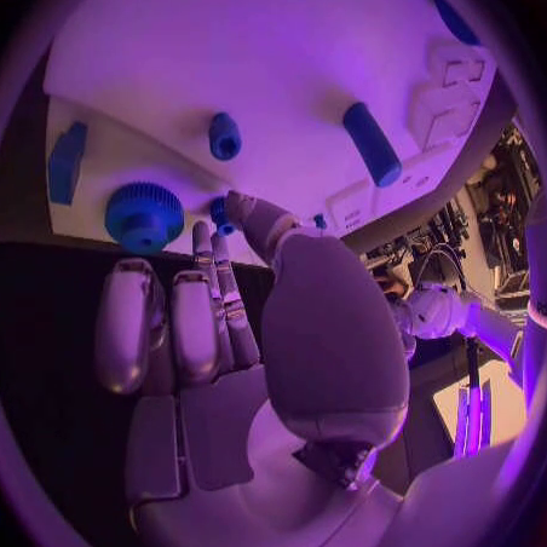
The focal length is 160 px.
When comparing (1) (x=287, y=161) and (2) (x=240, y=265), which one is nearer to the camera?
(1) (x=287, y=161)

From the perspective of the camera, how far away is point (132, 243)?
0.091m

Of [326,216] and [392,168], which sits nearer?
[392,168]

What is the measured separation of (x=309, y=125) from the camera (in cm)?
7.4

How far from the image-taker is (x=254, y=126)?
2.61 inches

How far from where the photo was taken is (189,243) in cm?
16.5

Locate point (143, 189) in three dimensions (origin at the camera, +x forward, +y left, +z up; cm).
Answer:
(7.6, 7.9, 4.2)

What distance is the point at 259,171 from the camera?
97 mm

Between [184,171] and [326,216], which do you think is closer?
[184,171]

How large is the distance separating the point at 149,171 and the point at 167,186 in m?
0.017

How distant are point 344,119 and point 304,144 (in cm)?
2.7

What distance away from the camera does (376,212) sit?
0.244m

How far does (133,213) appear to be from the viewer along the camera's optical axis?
3.10 inches

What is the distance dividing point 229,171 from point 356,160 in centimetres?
10.1

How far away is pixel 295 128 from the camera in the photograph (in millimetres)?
74

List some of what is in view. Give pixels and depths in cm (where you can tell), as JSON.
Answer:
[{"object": "small blue peg", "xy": [224, 214]}, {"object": "knurled blue gear", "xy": [142, 217], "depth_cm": 8.2}]

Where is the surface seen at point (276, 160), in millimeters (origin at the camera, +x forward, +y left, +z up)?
(93, -2, 56)
